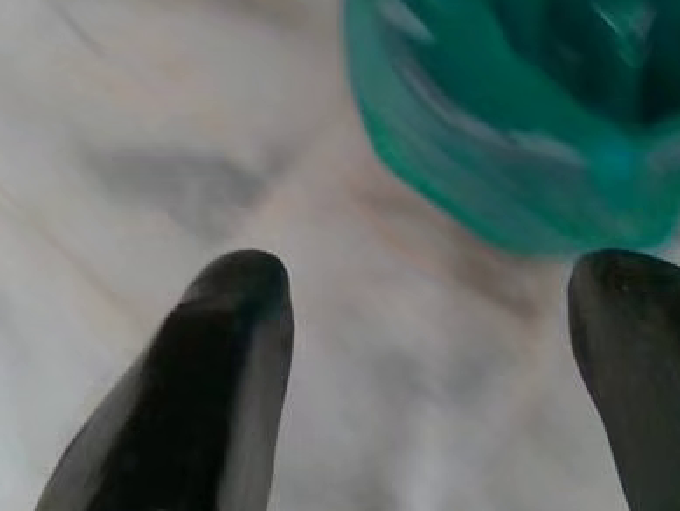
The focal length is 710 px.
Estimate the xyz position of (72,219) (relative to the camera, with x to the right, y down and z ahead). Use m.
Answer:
(-0.278, -0.037, 0.724)

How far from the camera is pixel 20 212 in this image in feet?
2.400

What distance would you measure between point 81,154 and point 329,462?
16.13 inches

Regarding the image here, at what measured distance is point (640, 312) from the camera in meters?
0.080

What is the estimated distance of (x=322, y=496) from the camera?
0.659 meters

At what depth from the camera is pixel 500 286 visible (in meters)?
0.676

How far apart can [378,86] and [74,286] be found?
0.413 metres

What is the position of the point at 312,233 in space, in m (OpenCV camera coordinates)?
(-0.028, -0.022, 0.697)

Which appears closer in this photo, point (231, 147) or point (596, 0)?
point (596, 0)

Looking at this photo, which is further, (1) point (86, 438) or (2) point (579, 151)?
(2) point (579, 151)

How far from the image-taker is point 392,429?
664 millimetres

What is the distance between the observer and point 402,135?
46.0cm

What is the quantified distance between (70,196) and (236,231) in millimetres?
184

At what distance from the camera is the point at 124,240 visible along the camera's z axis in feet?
2.338

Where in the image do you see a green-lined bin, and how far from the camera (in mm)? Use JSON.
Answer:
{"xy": [588, 18], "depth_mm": 562}

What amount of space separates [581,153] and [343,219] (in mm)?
328

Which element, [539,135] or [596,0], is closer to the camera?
[539,135]

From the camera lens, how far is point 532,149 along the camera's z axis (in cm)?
40.3
